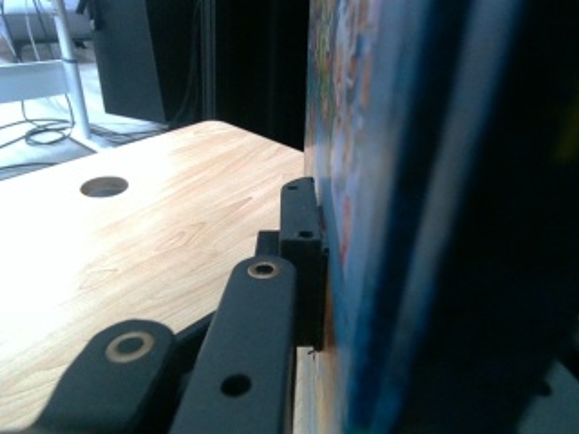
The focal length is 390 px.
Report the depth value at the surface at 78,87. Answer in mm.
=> The surface at 78,87 sits about 1837 millimetres away.
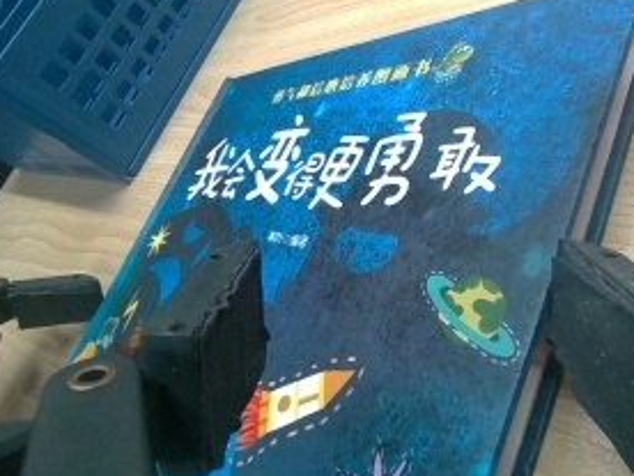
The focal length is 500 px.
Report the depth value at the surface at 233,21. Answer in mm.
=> The surface at 233,21 sits about 353 millimetres away.
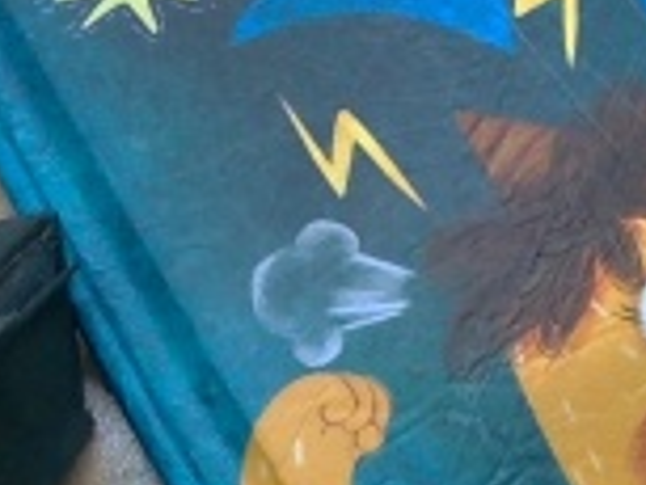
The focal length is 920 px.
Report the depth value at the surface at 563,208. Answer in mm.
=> The surface at 563,208 sits about 109 millimetres away.
